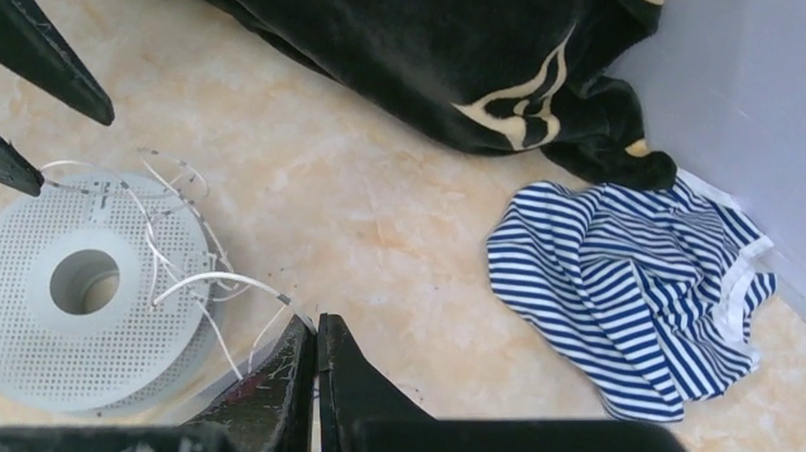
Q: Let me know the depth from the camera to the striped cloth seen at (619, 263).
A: Roughly 461 millimetres from the viewpoint.
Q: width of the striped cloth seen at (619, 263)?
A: About 219 millimetres across.
